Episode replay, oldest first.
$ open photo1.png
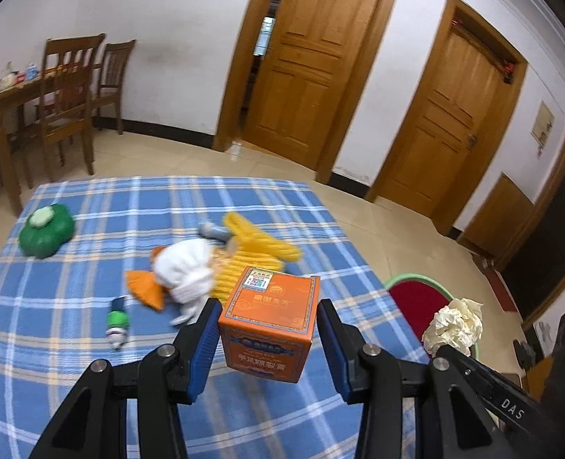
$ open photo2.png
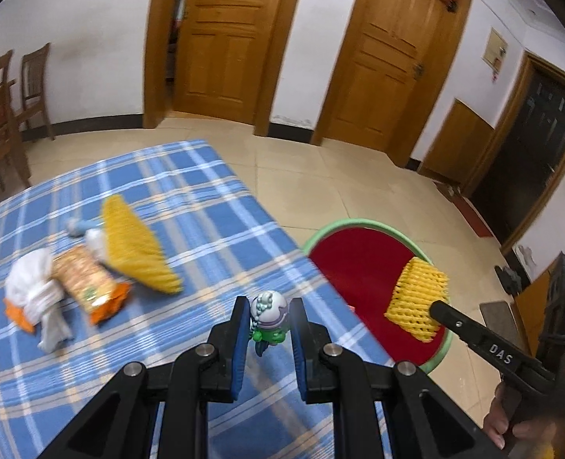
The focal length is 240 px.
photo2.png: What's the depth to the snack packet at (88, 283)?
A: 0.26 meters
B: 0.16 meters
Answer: B
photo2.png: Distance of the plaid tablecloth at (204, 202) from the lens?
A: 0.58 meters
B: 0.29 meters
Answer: B
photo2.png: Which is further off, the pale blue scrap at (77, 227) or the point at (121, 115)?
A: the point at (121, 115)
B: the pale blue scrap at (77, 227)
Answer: A
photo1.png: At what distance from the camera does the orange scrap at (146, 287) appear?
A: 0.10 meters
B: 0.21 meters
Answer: B
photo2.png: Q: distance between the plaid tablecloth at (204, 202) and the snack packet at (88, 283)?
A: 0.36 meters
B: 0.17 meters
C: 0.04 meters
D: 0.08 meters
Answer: B
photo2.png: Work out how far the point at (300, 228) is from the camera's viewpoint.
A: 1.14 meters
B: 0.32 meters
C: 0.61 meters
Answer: A
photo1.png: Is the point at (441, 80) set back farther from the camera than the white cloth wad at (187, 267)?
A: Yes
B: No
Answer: A
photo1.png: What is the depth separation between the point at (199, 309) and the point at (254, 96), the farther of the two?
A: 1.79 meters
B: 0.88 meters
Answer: A
